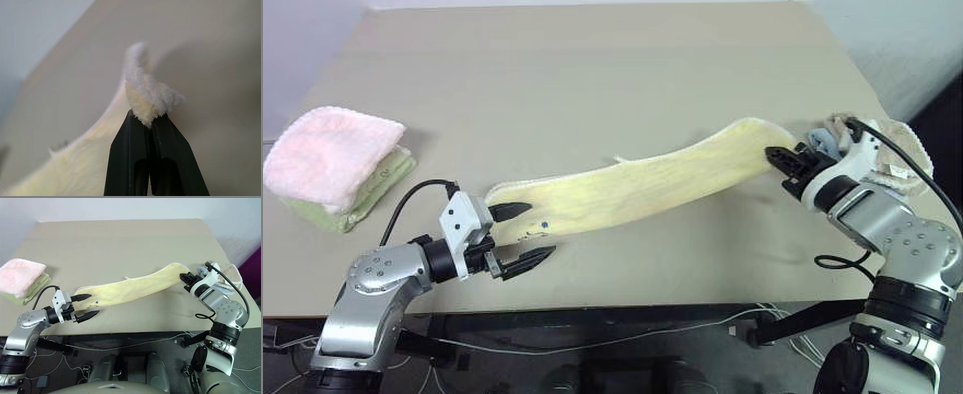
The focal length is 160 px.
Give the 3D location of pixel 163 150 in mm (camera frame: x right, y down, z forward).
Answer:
(13, 20, 60)

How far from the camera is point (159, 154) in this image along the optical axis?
60 millimetres

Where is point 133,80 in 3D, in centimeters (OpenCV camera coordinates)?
(0.3, -0.9, 8.1)

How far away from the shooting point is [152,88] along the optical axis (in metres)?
0.077

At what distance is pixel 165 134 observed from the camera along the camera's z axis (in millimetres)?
65

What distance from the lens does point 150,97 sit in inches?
2.95

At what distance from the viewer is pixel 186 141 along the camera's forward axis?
2.61 inches

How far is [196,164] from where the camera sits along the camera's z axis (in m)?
0.061

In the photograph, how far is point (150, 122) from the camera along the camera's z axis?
7.0 cm

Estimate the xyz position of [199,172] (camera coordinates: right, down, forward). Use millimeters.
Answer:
(26, 28, 59)

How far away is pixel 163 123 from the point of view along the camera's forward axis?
0.068 m

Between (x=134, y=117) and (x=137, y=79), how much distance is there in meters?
0.021

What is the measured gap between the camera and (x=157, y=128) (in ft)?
0.219
